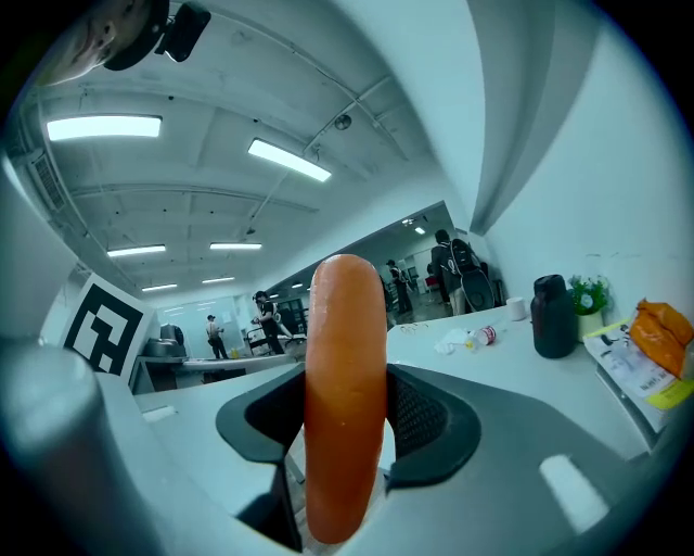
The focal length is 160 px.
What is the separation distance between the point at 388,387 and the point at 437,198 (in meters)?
2.81

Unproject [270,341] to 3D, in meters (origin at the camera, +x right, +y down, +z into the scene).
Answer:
(-1.537, 1.224, 3.011)

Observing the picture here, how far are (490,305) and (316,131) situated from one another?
2.70 meters

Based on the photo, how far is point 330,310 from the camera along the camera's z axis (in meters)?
0.08

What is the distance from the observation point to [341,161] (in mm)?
2218

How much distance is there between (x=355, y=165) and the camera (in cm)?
236.9

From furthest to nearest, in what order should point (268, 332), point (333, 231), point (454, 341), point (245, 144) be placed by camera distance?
point (333, 231) > point (268, 332) > point (245, 144) > point (454, 341)

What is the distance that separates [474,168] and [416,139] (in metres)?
1.99

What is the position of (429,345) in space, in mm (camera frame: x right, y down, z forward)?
(380, 302, 684)

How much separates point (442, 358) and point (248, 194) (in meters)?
3.42

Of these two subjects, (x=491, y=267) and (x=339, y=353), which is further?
(x=491, y=267)

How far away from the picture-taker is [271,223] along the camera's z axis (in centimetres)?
361.0

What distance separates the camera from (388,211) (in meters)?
2.69

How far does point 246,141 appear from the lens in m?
1.55

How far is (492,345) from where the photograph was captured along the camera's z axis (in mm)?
461

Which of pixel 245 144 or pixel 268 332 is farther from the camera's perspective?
pixel 268 332

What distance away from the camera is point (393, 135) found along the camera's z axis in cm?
179.3

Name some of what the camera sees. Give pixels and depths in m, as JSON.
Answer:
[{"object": "sausage", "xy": [347, 370], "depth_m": 0.072}]
